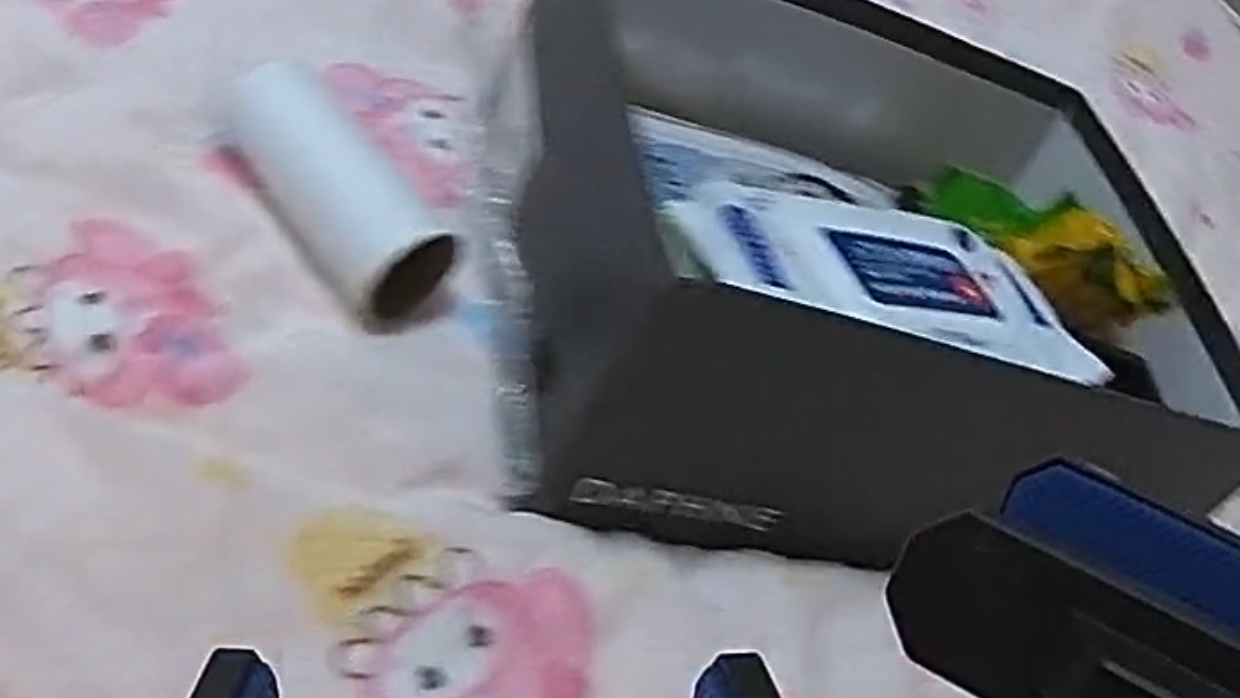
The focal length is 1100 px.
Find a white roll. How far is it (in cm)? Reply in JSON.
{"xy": [378, 246], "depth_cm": 35.5}
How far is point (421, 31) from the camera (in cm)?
49.0
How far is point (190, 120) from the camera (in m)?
0.404
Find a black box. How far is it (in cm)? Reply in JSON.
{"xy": [666, 407], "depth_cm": 31.6}
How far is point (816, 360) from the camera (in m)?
0.303
